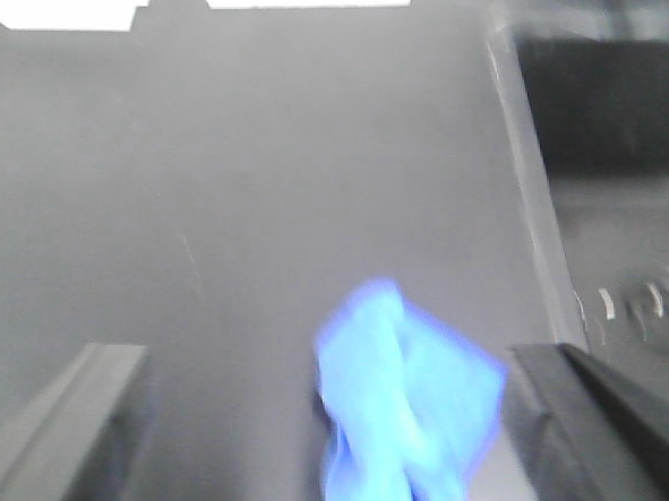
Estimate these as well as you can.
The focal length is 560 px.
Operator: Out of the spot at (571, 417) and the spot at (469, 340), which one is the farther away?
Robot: the spot at (469, 340)
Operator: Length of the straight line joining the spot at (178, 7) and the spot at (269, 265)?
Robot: 32.9 centimeters
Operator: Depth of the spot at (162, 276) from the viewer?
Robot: 41.5 centimeters
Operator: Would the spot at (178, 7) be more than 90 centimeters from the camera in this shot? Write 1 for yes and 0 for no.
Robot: 0
